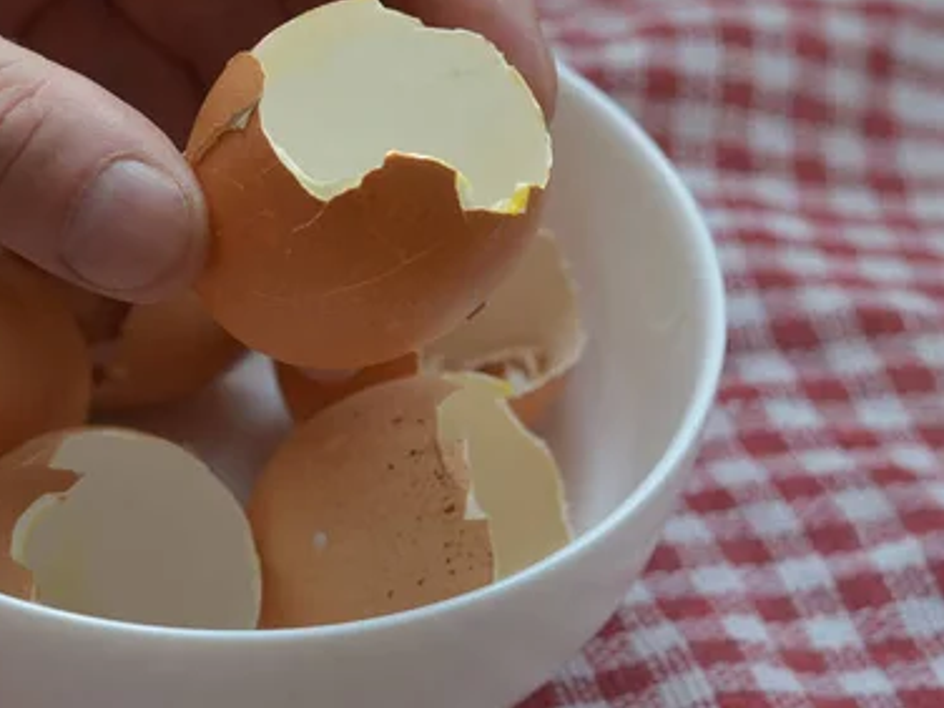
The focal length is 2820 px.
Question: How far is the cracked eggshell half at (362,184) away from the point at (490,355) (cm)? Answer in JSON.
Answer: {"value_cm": 10}

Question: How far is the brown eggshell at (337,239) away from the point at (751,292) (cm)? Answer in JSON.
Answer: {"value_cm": 16}

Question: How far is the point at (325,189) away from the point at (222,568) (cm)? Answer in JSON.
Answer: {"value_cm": 6}

